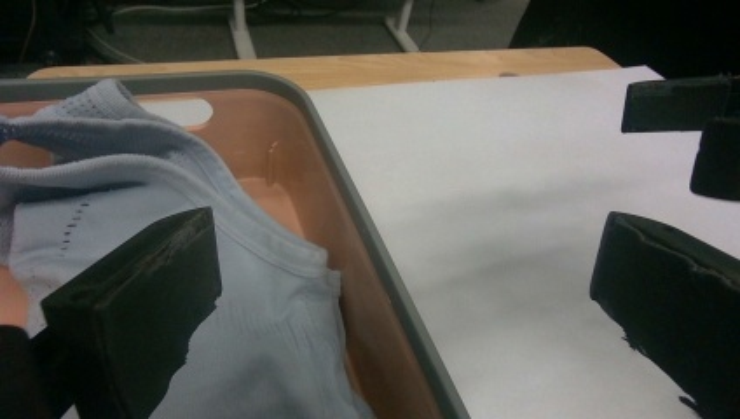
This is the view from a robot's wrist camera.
distance from the garment @ (131, 199) to the spot at pixel (86, 131) is roughly 1.6 in
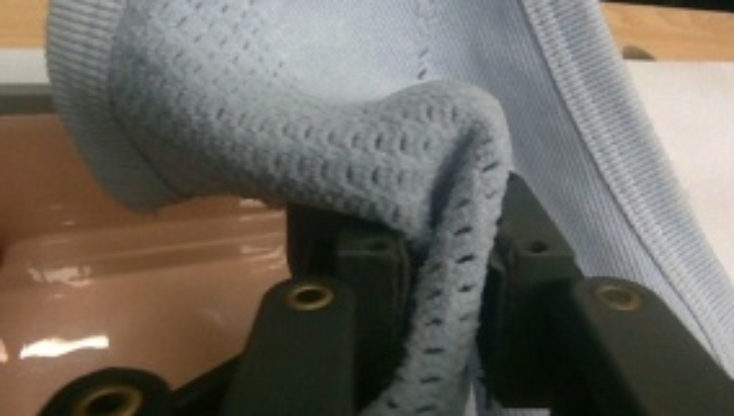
distance from the spot at pixel (89, 231) to the pink tray @ (24, 270) is roughly 1.1 in
